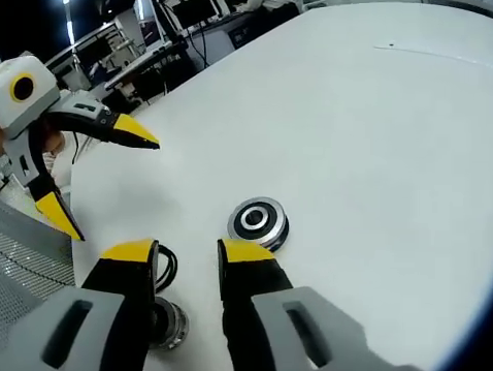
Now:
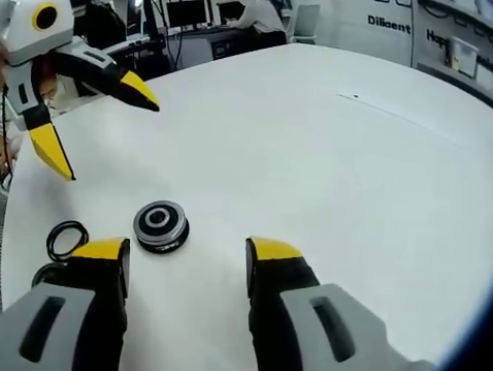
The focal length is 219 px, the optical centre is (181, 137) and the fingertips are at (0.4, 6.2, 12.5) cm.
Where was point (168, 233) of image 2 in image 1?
[269, 232]
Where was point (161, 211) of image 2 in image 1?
[257, 210]
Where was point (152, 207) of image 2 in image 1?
[244, 208]
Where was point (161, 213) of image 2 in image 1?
[258, 212]
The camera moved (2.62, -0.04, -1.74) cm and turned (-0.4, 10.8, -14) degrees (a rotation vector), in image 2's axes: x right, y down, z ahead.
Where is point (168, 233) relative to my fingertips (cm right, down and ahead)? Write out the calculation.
In image 1: (269, 232)
Lens distortion: too large to triangulate
Depth by eye ~ 14.8 cm
Right of the camera ~ -0.9 cm
Down from the camera ~ 6.9 cm
From the fingertips = (right, down, depth) - fingertips = (-0.9, 6.9, 14.8) - (0.4, 6.2, 12.5) = (-1.3, 0.7, 2.3) cm
Between the fingers? no
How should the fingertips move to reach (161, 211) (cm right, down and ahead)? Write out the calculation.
In image 1: (257, 210)
Lens distortion: too large to triangulate
Depth by eye ~ 16.4 cm
Right of the camera ~ -1.6 cm
Down from the camera ~ 5.7 cm
From the fingertips = (right, down, depth) - fingertips = (-1.6, 5.7, 16.4) - (0.4, 6.2, 12.5) = (-2.0, -0.5, 3.9) cm
Between the fingers? no
